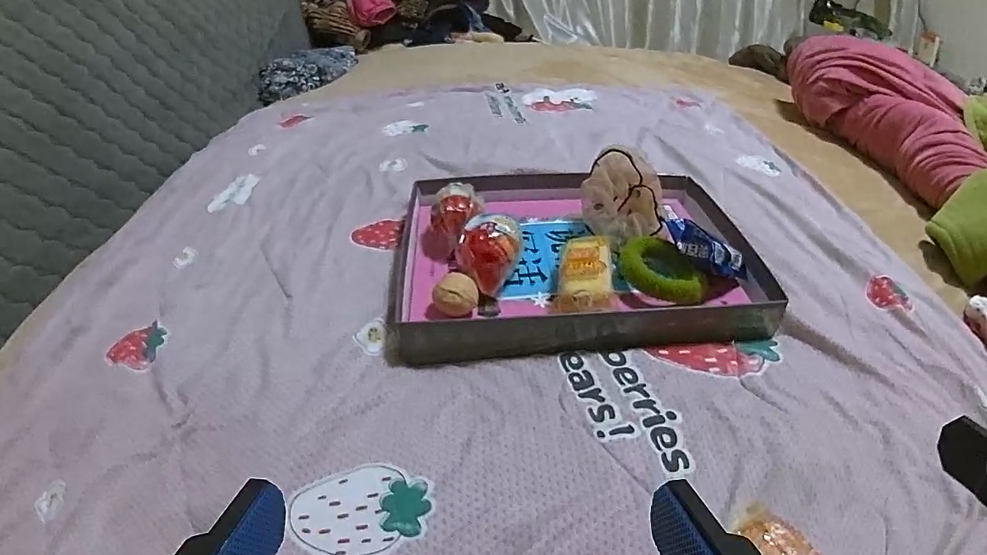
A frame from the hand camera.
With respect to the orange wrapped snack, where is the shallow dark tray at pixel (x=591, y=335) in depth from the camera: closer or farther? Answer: farther
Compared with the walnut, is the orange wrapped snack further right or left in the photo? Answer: right
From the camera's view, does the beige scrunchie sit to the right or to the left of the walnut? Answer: right
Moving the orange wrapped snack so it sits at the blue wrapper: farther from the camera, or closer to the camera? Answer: farther
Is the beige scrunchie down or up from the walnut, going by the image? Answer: up
